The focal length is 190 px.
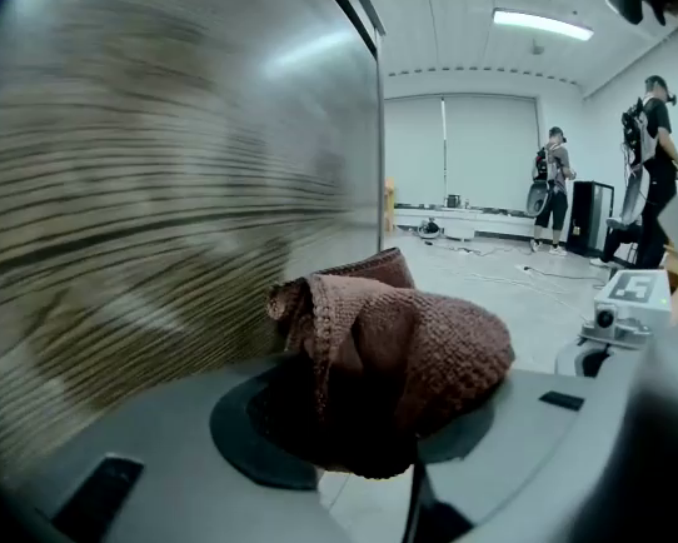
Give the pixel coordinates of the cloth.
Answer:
(388, 343)

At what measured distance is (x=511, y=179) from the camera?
224.8cm

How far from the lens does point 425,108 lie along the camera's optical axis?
2.484 meters

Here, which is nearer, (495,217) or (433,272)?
(433,272)

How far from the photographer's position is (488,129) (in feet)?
7.026

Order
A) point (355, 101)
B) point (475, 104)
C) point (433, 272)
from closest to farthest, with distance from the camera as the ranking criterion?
point (355, 101), point (433, 272), point (475, 104)

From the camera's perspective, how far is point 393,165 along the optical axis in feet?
10.194

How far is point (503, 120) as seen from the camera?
194.9 centimetres

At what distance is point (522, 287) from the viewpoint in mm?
927

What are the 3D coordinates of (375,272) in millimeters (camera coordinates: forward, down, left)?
(118, 1, -23)

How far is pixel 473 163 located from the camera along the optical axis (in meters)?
2.469

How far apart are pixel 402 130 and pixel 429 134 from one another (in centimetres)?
51.2

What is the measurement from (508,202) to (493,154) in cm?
85.7

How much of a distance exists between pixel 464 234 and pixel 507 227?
0.957 meters

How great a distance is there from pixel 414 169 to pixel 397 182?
396mm

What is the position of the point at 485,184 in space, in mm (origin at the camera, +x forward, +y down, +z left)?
(2485, -1435, -2491)

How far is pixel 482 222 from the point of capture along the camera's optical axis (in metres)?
2.593

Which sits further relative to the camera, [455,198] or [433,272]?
[455,198]
